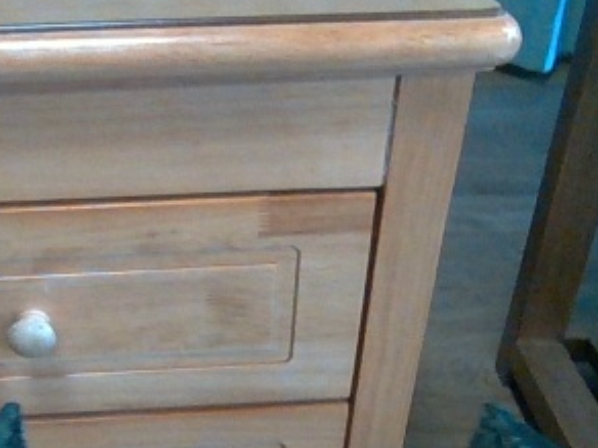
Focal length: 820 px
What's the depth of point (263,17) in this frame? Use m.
around 0.368 m
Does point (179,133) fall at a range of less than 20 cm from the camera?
no
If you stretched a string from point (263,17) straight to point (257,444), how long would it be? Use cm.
around 27.6 cm
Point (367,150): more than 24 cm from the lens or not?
yes
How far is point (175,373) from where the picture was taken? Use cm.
around 46.7 cm
